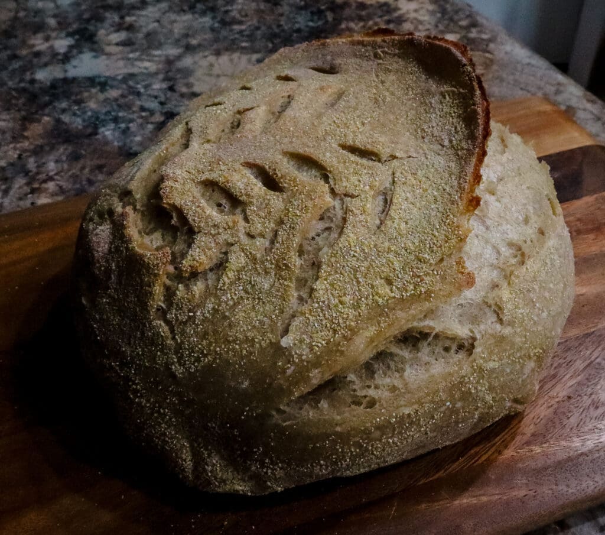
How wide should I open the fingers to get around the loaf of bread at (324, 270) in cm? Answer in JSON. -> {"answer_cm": 18.7}
